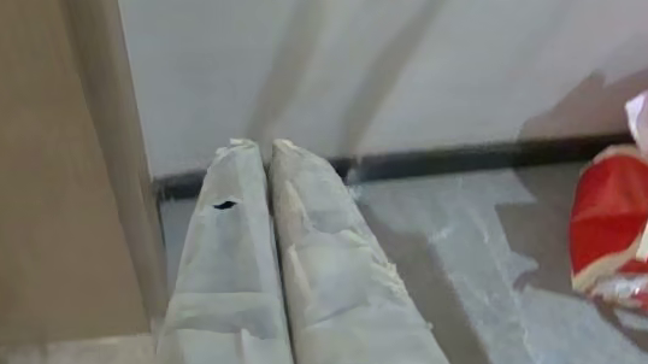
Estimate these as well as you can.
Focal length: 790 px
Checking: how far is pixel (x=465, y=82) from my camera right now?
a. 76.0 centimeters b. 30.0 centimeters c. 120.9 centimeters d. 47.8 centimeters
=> a. 76.0 centimeters
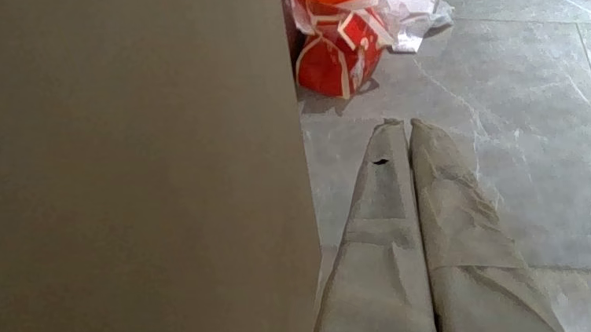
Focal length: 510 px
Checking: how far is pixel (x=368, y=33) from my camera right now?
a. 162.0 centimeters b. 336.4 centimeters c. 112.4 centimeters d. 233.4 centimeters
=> c. 112.4 centimeters
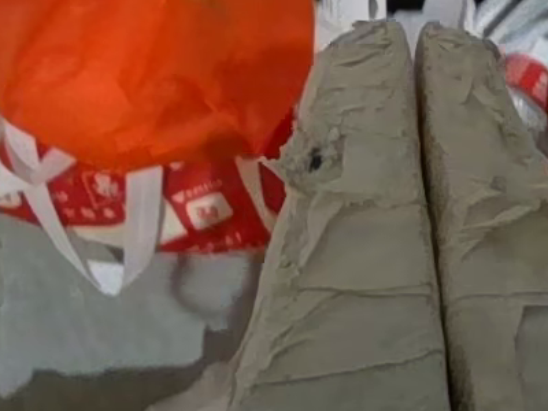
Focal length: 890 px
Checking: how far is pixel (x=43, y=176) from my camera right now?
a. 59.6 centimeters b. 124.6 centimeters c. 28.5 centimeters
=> a. 59.6 centimeters
